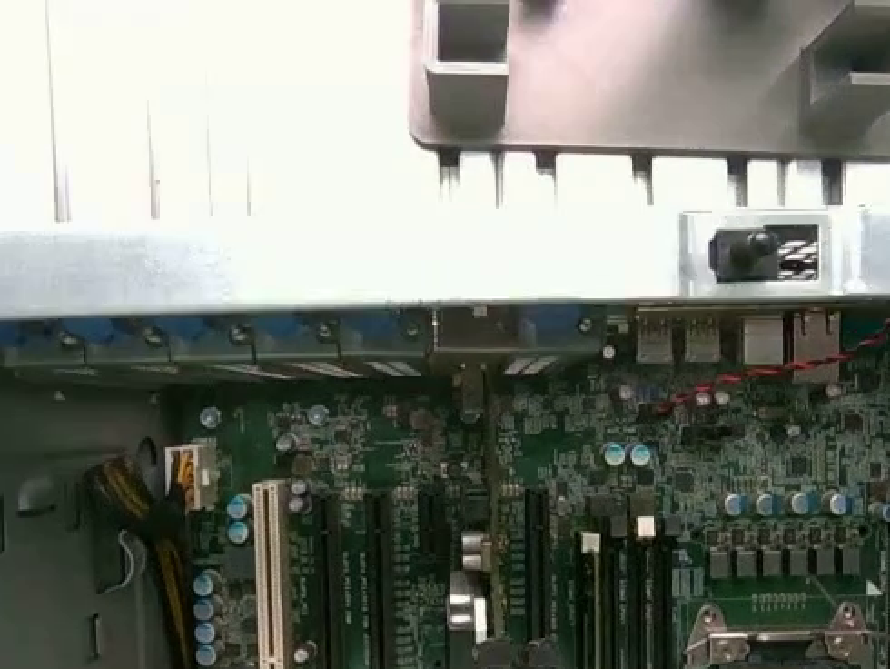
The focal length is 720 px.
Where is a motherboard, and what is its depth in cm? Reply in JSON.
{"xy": [674, 517], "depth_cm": 26.2}
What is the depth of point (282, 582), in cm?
27.1
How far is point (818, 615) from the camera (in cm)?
28.1
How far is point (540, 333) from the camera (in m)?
0.167
